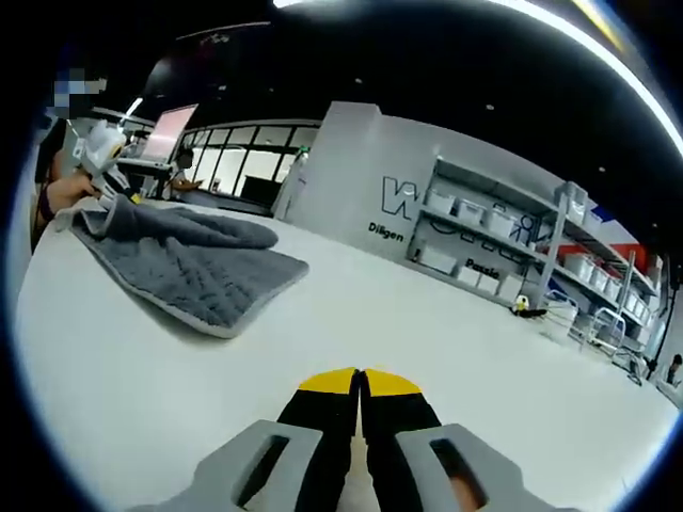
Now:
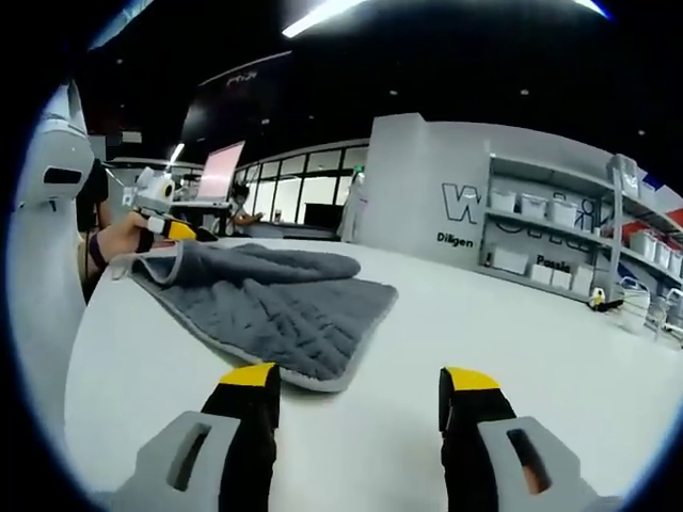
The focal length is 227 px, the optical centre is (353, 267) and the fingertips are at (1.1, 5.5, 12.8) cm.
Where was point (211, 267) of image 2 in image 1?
[140, 221]
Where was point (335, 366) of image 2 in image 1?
[228, 317]
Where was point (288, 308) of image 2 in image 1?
[200, 267]
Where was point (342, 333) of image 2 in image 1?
[241, 292]
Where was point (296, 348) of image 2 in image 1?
[198, 299]
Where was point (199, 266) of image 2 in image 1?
[130, 221]
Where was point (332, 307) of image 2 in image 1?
[239, 270]
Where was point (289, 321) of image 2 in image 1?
[197, 276]
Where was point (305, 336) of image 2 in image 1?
[208, 290]
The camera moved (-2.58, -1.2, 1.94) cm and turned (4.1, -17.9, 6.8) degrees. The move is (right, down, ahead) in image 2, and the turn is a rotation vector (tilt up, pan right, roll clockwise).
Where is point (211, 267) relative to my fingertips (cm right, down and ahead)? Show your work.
Match in image 1: (140, 221)
Lens distortion: too large to triangulate
Depth ≈ 24.2 cm
Right of the camera ≈ -17.6 cm
Down from the camera ≈ 0.0 cm
Offset = (right, down, depth) - fingertips = (-17.6, 0.0, 24.2) - (1.1, 5.5, 12.8) = (-18.7, -5.5, 11.4) cm
Is that point where the fingertips would close? no
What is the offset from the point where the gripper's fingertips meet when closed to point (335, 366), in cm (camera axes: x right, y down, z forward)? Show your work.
Match in image 1: (228, 317)
Lens distortion: large, but it mostly cancels out here
Corrected for the turn = (228, 317) rotated by (-4.1, 17.9, -6.8) degrees = (314, 337)
Shift in y = 337 - 366 = -29 px
Pixels from centre = 337 - 267 = 70 px
Depth = (focal length * move down - pixels from centre * move ahead) / shift = (227 * (-1.2) - 70 * 1.94) / (-29) = (-272.4 - 135.8) / (-29) = -408.2 / (-29) = 14.1 cm
Right of the camera ≈ -1.2 cm
Down from the camera ≈ 6.6 cm
Offset = (right, down, depth) - fingertips = (-1.2, 6.6, 14.1) - (1.1, 5.5, 12.8) = (-2.3, 1.1, 1.3) cm
Is that point where the fingertips would close? maybe
